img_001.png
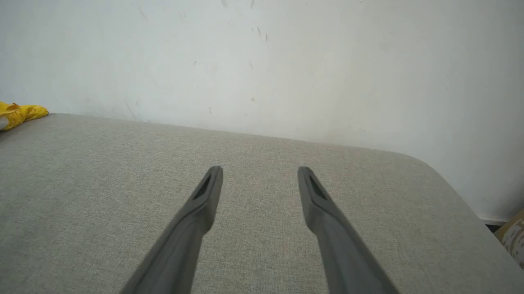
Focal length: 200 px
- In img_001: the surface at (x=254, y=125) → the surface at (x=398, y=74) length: 376 mm.
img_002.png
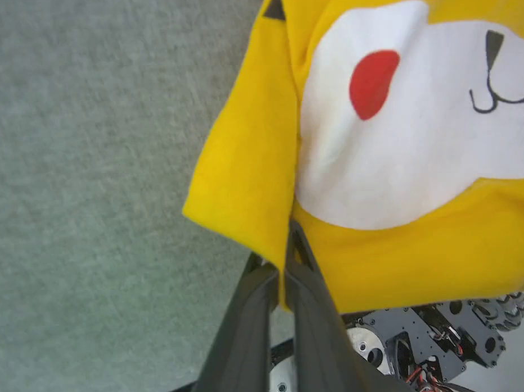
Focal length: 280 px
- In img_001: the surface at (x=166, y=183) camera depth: 297 mm.
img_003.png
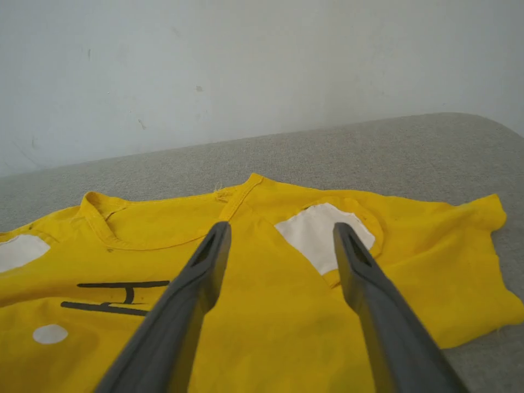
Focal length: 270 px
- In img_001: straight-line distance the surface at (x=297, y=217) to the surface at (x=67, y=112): 842 mm.
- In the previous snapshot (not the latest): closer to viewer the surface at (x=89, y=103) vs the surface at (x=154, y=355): The surface at (x=89, y=103).
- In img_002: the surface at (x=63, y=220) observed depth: 89 mm.
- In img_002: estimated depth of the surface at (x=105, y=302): 97 mm.
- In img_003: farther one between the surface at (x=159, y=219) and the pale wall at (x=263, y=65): The pale wall at (x=263, y=65).
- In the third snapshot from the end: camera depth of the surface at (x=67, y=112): 669 mm.
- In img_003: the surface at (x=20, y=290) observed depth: 185 mm.
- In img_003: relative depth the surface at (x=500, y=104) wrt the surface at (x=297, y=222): 231 mm.
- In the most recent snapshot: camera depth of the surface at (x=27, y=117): 505 mm.
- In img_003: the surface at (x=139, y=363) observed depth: 59 mm.
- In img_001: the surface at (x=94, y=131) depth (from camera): 425 mm.
